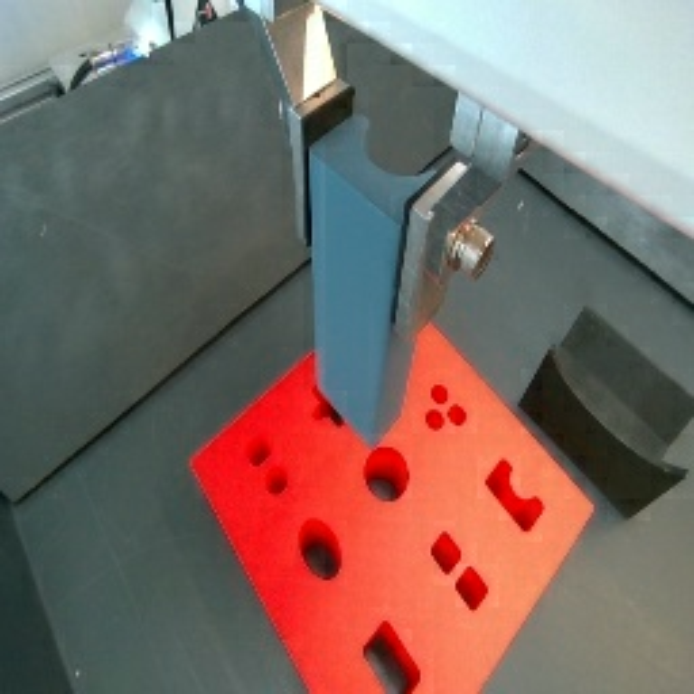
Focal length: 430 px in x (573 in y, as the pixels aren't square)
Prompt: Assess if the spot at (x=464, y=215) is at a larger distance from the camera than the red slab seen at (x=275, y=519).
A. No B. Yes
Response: A

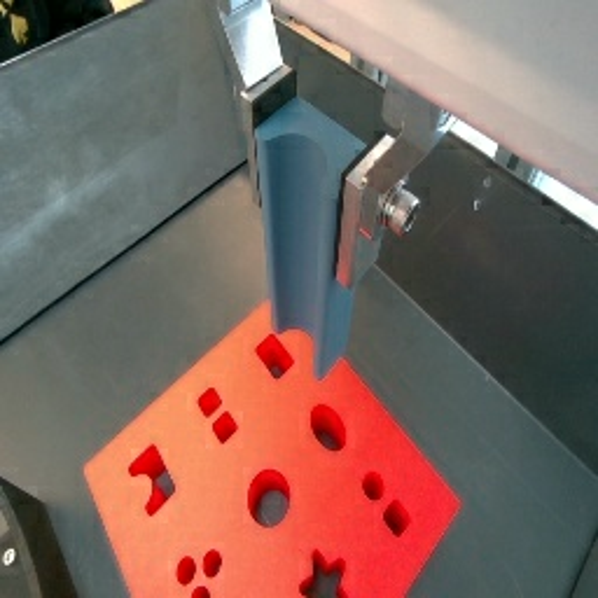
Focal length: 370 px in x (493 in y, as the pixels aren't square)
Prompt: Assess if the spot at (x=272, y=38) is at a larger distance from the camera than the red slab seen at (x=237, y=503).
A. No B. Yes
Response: A

